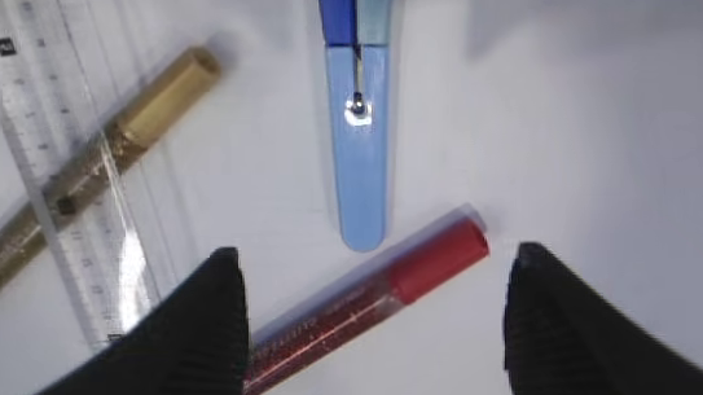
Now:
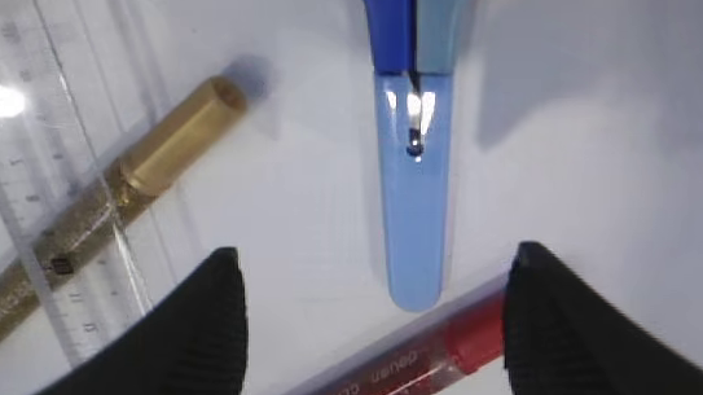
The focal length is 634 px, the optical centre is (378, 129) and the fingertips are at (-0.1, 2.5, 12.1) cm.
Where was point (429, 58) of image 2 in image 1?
[368, 32]
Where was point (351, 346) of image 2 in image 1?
[309, 283]
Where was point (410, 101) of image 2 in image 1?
[354, 69]
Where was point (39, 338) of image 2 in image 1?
[44, 274]
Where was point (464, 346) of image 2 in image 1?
[404, 280]
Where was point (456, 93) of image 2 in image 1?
[392, 64]
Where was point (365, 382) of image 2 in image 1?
[321, 315]
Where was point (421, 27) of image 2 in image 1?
[361, 6]
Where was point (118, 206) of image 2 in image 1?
[114, 155]
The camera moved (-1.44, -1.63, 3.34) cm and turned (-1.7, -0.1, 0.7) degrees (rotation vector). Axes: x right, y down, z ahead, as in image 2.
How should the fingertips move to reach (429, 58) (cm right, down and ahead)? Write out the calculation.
Same point in image 1: (368, 32)
Lens distortion: small
Without the rotation = (368, 32) rotated by (1.7, 0.1, -0.7) degrees = (368, 13)
Disparity in x = 368 - 429 = -61 px
Pixels from centre = 368 - 378 = -10 px
Depth = (focal length * move right - pixels from centre * move ahead) / disparity = (634 * (-1.44) - (-10) * 3.34) / (-61) = (-912.96 - (-33.4)) / (-61) = -879.56 / (-61) = 14.4 cm
Right of the camera = (x - centre x) * depth / focal length = (429 - 378) * 14.4 / 634 = 1.2 cm
Down from the camera = (y - centre y) * depth / focal length = (58 - 129) * 14.4 / 634 = -1.6 cm
From the fingertips = (right, down, depth) - fingertips = (1.2, -1.6, 14.4) - (-0.1, 2.5, 12.1) = (1.3, -4.1, 2.3) cm
Between the fingers? no
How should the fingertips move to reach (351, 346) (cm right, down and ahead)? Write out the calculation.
Same point in image 1: (309, 283)
Lens distortion: small
Without the rotation = (309, 283) rotated by (1.7, 0.1, -0.7) degrees = (312, 264)
Disparity in y = 264 - 346 = -82 px
Pixels from centre = 264 - 129 = 135 px
Depth = (focal length * move down - pixels from centre * move ahead) / disparity = (634 * (-1.63) - 135 * 3.34) / (-82) = (-1033.42 - 450.9) / (-82) = -1484.32 / (-82) = 18.1 cm
Right of the camera = (x - centre x) * depth / focal length = (351 - 378) * 18.1 / 634 = -0.8 cm
Down from the camera = (y - centre y) * depth / focal length = (346 - 129) * 18.1 / 634 = 6.2 cm
From the fingertips = (right, down, depth) - fingertips = (-0.8, 6.2, 18.1) - (-0.1, 2.5, 12.1) = (-0.7, 3.7, 6.0) cm
Between the fingers? no
